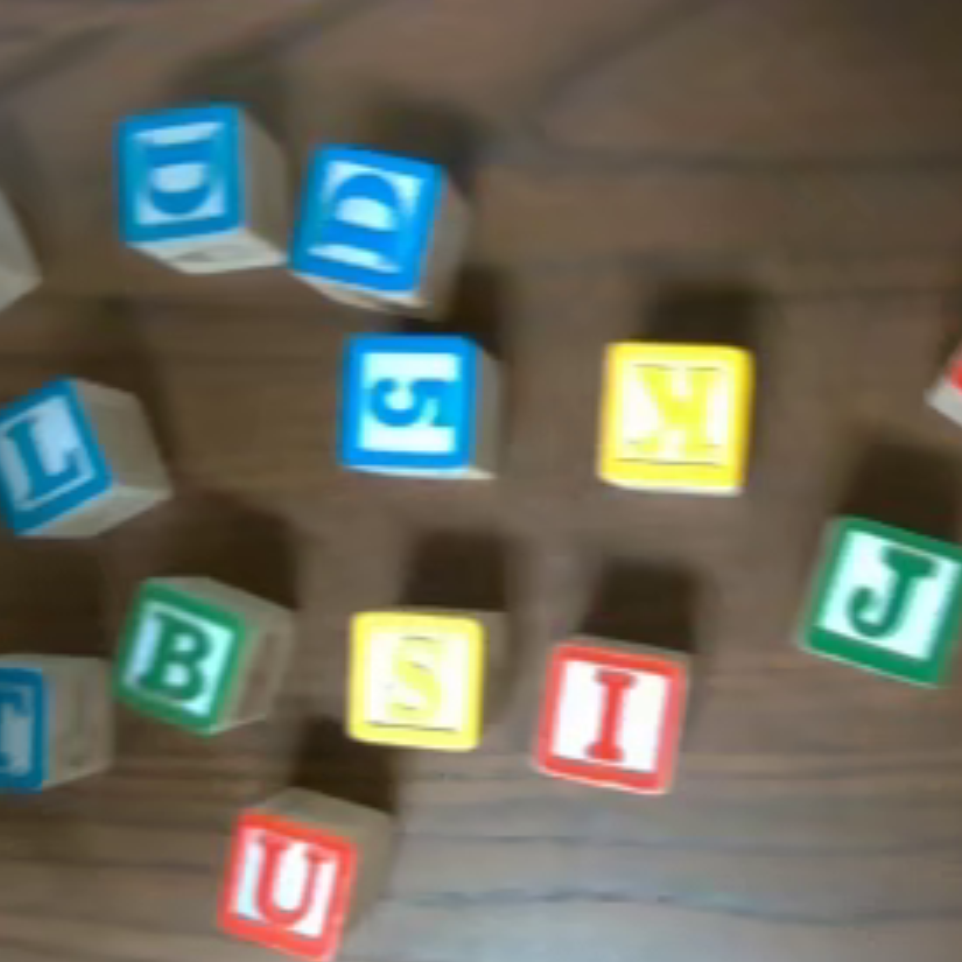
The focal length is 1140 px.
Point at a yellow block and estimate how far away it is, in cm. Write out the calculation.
Pixel: (680, 386)
Edges: (602, 413), (748, 422)
Apparent size = sqrt((748 - 602)**2 + (422 - 413)**2) = 146 px
Actual size ~ 3.2 cm
Distance = focal length * actual size / apparent size = 1140 * 3.2 / 146 = 25.0 cm
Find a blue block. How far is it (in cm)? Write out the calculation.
Pixel: (418, 379)
Edges: (344, 405), (494, 405)
Apparent size = 494 - 344 = 150 px
Actual size ~ 3.4 cm
Distance = focal length * actual size / apparent size = 1140 * 3.4 / 150 = 25.8 cm
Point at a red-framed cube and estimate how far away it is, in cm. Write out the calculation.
Pixel: (610, 711)
Edges: (600, 786), (624, 645)
Apparent size = sqrt((624 - 600)**2 + (786 - 645)**2) = 143 px
Actual size ~ 3.2 cm
Distance = focal length * actual size / apparent size = 1140 * 3.2 / 143 = 25.5 cm
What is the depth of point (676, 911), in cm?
28.2
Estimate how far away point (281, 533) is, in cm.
29.7
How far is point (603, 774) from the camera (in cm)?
25.4
